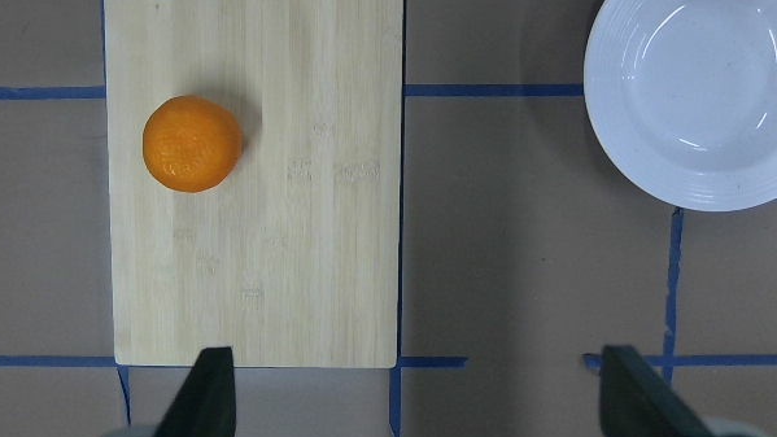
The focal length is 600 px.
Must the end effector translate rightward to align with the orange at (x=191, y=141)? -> no
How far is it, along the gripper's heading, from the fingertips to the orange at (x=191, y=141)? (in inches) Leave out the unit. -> 10.8
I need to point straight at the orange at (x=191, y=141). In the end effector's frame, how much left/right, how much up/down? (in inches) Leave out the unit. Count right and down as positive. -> -5.5, -1.2
